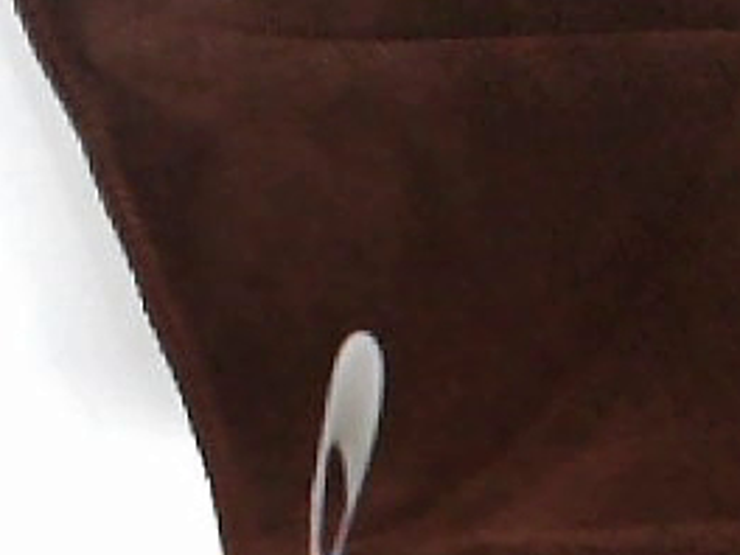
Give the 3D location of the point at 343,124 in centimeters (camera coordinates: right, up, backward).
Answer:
(-0.4, 2.6, -23.9)

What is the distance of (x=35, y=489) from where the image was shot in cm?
25.5

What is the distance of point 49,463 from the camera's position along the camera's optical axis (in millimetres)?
255

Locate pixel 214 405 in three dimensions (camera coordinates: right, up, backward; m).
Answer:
(-0.027, -0.022, -0.237)

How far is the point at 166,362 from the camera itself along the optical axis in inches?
10.01

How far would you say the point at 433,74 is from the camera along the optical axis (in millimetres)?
240

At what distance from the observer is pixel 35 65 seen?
252 millimetres

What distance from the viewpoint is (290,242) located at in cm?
23.8

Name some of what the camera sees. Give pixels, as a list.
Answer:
- white label [346,463]

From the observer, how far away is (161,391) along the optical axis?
10.03 inches

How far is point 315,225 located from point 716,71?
0.245 feet

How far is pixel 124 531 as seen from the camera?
0.839 ft
